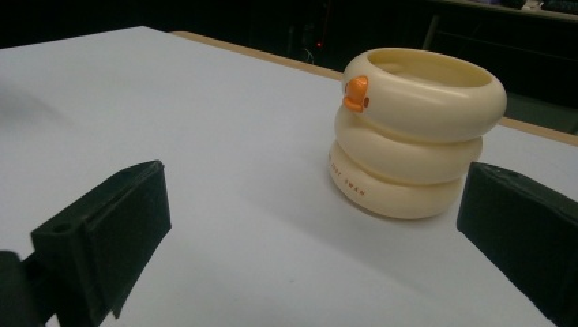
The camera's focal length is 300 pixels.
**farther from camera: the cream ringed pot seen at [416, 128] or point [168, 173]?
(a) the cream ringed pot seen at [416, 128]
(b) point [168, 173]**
(b) point [168, 173]

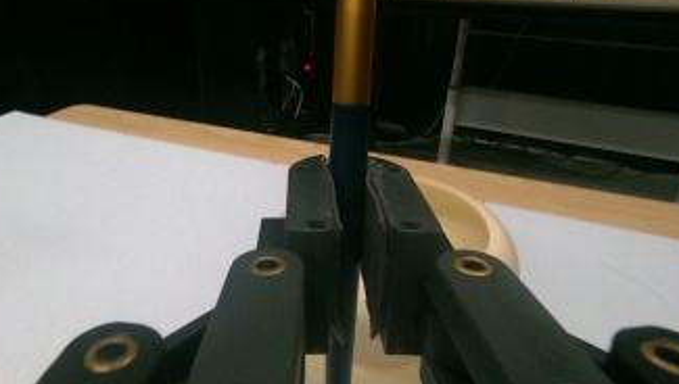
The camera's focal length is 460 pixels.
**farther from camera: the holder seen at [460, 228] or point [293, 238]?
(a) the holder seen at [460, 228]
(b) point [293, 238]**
(a) the holder seen at [460, 228]

